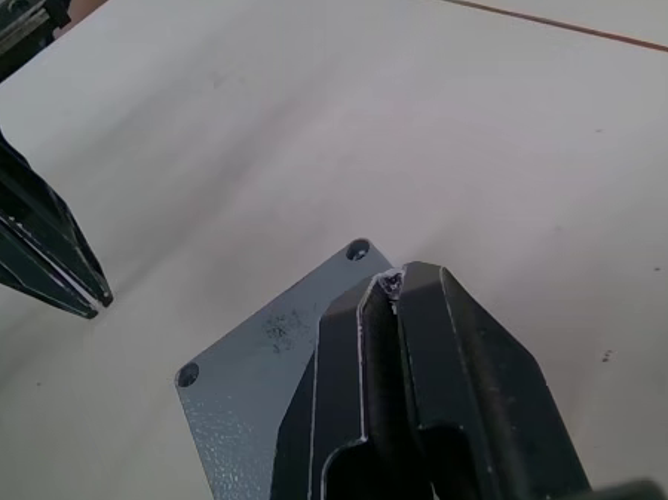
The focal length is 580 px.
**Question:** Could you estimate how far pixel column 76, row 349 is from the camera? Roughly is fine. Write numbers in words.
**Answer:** Twenty-six centimetres

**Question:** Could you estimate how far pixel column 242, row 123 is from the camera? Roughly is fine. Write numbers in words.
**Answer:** Thirty-three centimetres

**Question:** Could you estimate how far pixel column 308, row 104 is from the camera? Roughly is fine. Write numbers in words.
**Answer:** Thirty-one centimetres

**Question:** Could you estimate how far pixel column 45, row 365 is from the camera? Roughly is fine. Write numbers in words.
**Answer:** Twenty-seven centimetres

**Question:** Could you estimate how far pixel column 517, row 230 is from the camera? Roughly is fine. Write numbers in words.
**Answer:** Twenty-one centimetres

